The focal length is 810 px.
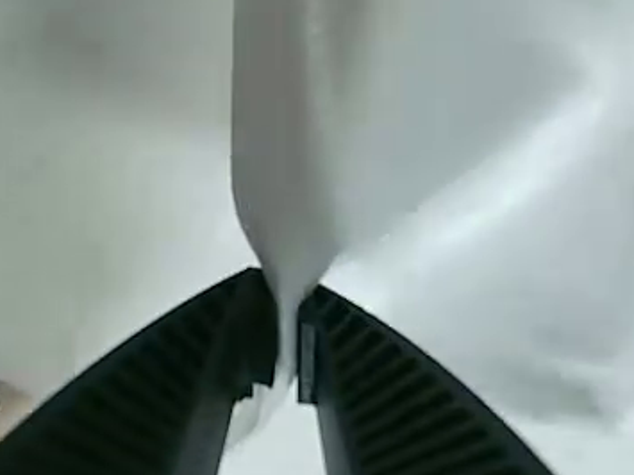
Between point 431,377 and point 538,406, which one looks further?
point 538,406

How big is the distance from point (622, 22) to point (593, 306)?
0.076m

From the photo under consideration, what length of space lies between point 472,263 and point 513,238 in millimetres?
12

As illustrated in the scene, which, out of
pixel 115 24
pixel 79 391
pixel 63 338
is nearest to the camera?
pixel 79 391

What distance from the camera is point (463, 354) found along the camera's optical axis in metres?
0.213

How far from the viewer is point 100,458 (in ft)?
0.298

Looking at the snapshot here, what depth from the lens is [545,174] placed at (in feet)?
0.629

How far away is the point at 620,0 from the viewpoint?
0.180 metres

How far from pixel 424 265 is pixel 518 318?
3.2 centimetres

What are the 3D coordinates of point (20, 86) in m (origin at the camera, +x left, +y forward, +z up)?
(0.067, 0.181, 0.034)

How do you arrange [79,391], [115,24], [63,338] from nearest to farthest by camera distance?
[79,391] < [115,24] < [63,338]

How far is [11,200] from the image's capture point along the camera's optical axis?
195 millimetres

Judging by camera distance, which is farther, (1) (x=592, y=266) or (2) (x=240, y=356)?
(1) (x=592, y=266)

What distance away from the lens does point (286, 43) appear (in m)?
0.173

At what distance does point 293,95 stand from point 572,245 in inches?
3.23

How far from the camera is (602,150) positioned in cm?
19.2

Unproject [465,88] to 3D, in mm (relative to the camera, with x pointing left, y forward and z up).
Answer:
(-33, 182, 34)

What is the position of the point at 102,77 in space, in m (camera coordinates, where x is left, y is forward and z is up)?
(0.049, 0.181, 0.036)

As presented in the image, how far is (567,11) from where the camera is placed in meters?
0.176

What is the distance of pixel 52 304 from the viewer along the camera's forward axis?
0.210m

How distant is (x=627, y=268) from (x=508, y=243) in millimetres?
36

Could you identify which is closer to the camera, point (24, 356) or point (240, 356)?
point (240, 356)
